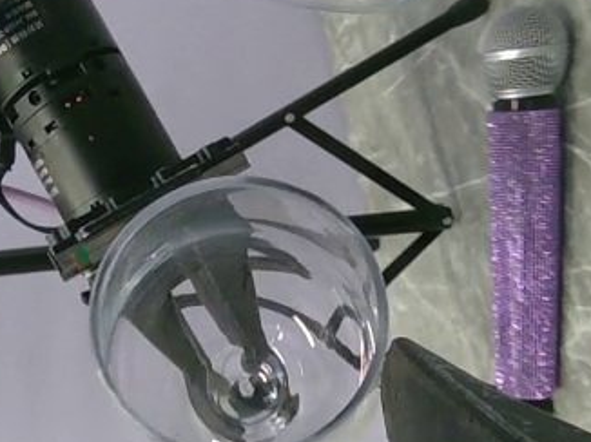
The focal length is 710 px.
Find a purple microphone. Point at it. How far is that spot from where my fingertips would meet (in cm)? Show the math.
Where the fingertips would meet: at (174, 351), depth: about 14.9 cm
Purple microphone: at (524, 46), depth: about 40.4 cm
Forward = object depth - fingertip depth = 40.4 - 14.9 = 25.5 cm
Right of the fingertips: about 19.1 cm
Down from the fingertips: about -14.5 cm
Straight-line distance = sqrt(forward^2 + right^2 + down^2) = sqrt(25.5^2 + 19.1^2 + (-14.5)^2) = 35.0 cm
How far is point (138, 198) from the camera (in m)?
0.268
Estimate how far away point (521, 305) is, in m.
0.448
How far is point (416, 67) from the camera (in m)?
0.611
